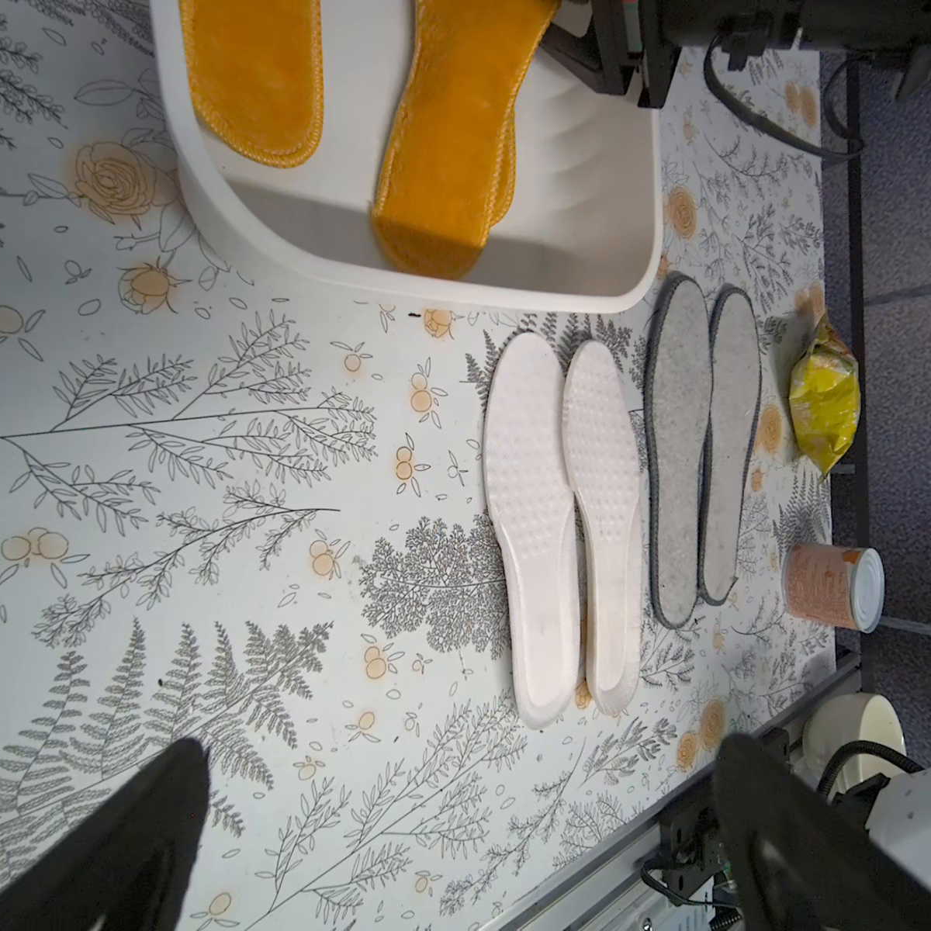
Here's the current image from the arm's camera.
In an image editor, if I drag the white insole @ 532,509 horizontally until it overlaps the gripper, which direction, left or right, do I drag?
left
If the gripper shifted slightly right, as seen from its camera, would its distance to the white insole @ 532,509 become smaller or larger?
smaller
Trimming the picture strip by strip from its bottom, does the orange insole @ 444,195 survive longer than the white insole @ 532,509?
yes
